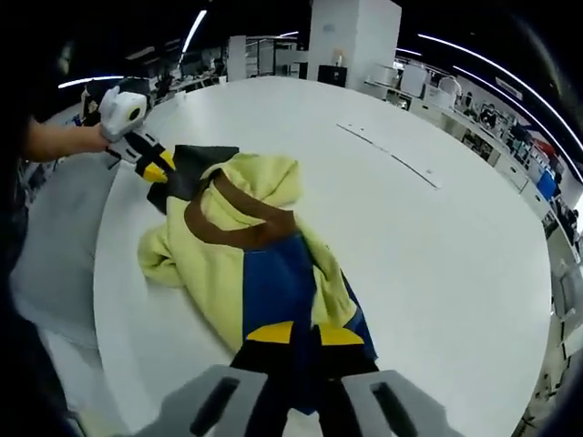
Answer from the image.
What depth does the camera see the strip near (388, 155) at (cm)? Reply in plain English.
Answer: Seen from the camera, the strip near (388, 155) lies at a depth of 34.2 centimeters.
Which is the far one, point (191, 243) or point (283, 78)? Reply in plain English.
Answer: Out of point (191, 243) and point (283, 78), the one further from the camera is point (283, 78).
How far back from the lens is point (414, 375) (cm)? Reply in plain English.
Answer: From where the picture was taken, point (414, 375) is about 11.3 centimeters away.
